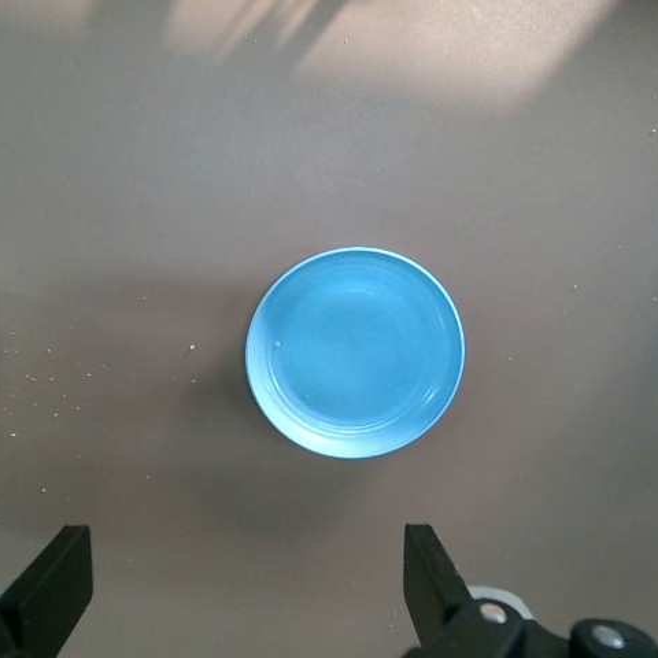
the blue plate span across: 7.8 inches
